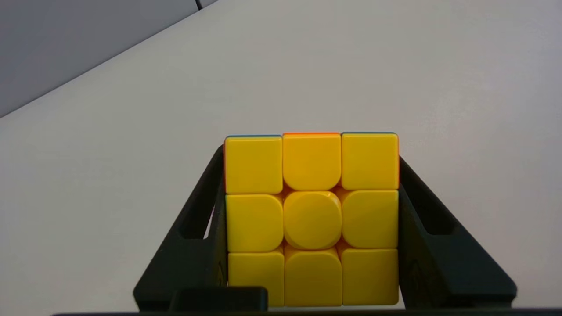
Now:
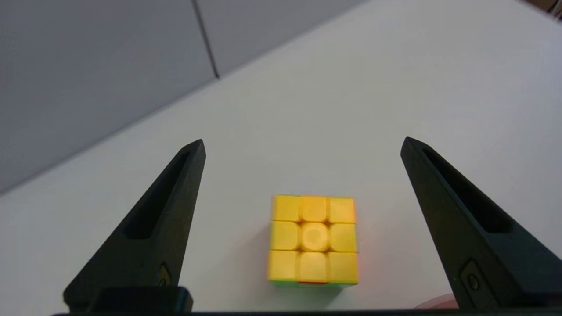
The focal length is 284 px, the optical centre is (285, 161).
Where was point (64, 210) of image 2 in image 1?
[6, 183]
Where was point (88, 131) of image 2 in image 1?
[32, 83]
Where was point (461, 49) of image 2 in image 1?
out of view
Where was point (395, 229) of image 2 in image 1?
hidden
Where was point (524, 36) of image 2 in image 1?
out of view
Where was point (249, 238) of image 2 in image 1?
hidden
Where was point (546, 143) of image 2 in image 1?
out of view
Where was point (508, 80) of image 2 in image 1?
out of view
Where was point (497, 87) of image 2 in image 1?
out of view
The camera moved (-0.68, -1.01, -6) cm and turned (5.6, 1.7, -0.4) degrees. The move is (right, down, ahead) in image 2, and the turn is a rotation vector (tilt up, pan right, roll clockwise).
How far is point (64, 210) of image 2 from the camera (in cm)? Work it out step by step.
Same point in image 1: (6, 183)
Lens distortion: small
Without the rotation = (6, 183) rotated by (-5.6, -1.7, 0.4) degrees = (-15, 210)
Disparity in x = -15 - 64 = -79 px
Pixels from centre = -15 - 285 = -300 px
Depth = (focal length · move right - pixels from centre · move ahead) / disparity = (284 · (-0.68) - (-300) · (-6)) / (-79) = (-193.12 - 1800) / (-79) = -1993.12 / (-79) = 25.2 cm
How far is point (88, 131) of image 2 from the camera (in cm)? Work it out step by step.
Same point in image 1: (32, 83)
Lens distortion: small
Without the rotation = (32, 83) rotated by (-5.6, -1.7, 0.4) degrees = (23, 109)
Disparity in x = 23 - 88 = -65 px
Pixels from centre = 23 - 285 = -262 px
Depth = (focal length · move right - pixels from centre · move ahead) / disparity = (284 · (-0.68) - (-262) · (-6)) / (-65) = (-193.12 - 1572) / (-65) = -1765.12 / (-65) = 27.2 cm
